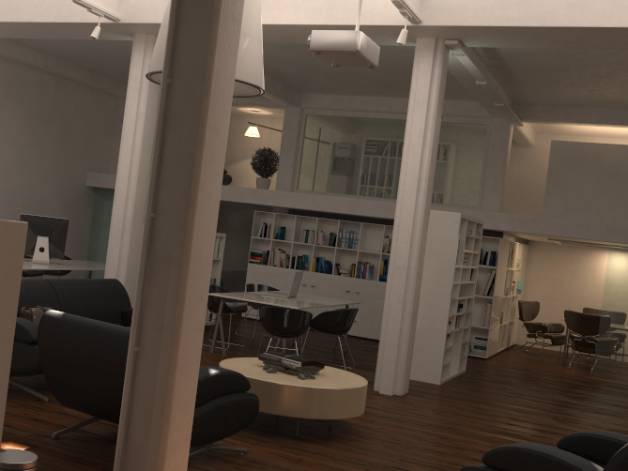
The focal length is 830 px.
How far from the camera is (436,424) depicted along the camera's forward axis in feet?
33.0

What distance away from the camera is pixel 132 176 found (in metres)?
13.4

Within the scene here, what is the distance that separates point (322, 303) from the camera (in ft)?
46.6

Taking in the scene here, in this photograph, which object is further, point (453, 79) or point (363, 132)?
point (363, 132)

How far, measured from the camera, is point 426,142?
11660 millimetres

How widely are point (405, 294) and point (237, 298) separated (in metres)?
2.90

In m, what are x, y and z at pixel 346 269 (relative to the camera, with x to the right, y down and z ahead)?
(0.72, 0.75, 18.35)

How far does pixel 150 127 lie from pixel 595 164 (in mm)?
9329

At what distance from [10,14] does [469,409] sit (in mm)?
9561

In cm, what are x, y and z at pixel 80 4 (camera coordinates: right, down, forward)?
(-339, -336, 1191)

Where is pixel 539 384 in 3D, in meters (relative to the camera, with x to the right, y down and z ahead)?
(3.88, 2.57, 14.61)

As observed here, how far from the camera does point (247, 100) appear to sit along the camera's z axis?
780 inches

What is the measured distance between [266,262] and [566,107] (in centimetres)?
722

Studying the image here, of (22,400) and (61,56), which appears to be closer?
(22,400)

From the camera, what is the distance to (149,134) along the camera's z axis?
13595 millimetres

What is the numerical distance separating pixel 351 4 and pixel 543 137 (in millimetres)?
11144

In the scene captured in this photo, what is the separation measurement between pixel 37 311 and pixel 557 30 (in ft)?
23.7

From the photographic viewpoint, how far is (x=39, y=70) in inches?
720

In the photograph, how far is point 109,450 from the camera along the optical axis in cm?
711

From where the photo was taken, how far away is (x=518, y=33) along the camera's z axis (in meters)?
10.9

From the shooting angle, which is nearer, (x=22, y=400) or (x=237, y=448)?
(x=237, y=448)

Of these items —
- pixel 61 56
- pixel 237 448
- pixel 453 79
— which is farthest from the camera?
pixel 61 56

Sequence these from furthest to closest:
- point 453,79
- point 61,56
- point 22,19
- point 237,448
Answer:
point 61,56 > point 453,79 > point 22,19 > point 237,448
